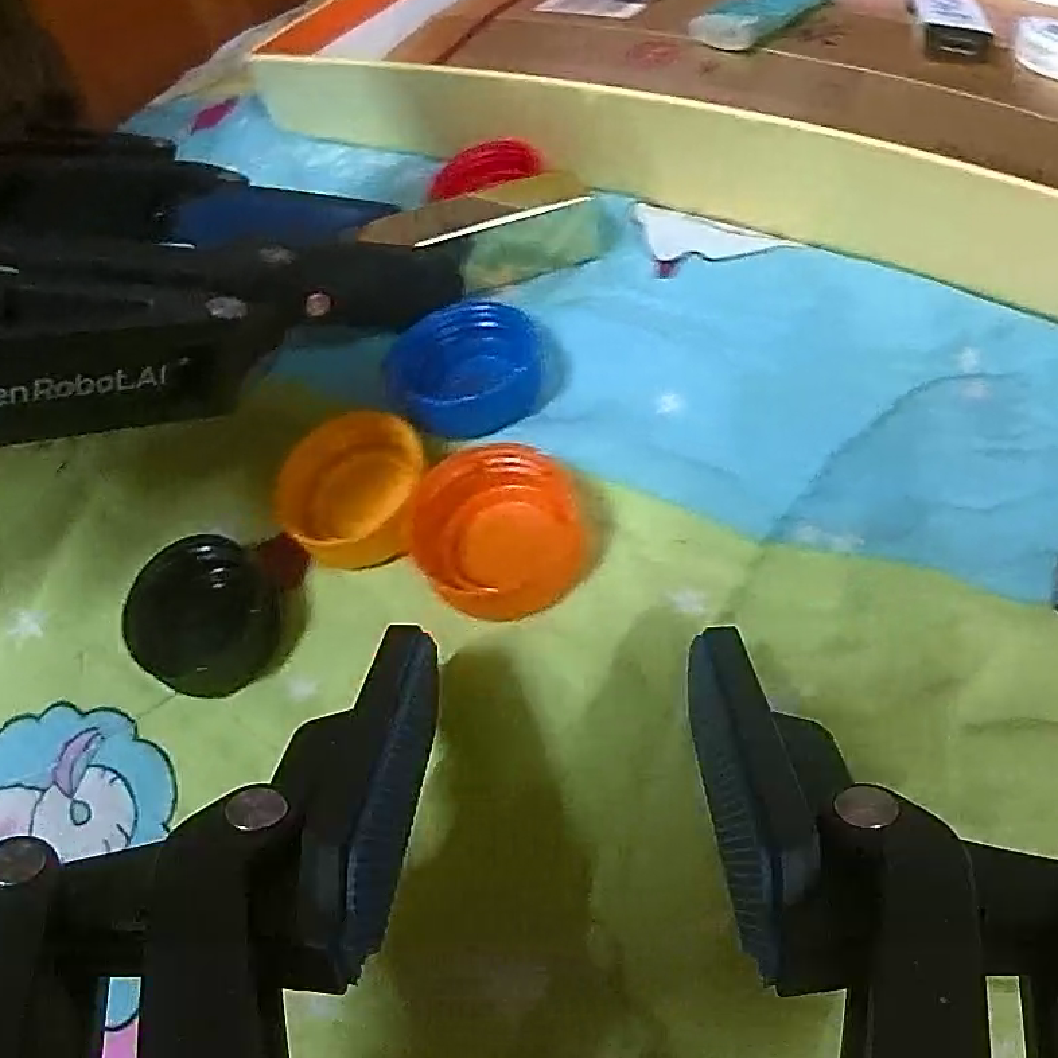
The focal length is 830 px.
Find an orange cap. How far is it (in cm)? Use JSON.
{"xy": [498, 522], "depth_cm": 15.1}
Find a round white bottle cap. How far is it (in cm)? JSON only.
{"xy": [1051, 49], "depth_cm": 22.0}
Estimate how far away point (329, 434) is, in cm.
16.1
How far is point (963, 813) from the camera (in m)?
0.106
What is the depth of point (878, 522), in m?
0.141
